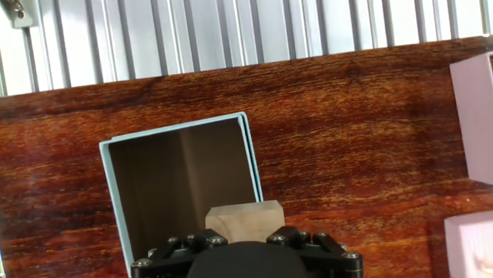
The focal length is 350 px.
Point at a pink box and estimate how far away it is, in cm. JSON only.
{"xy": [471, 72], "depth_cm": 39.0}
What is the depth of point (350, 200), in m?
0.440
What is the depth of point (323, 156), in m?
0.438
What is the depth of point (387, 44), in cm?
43.4
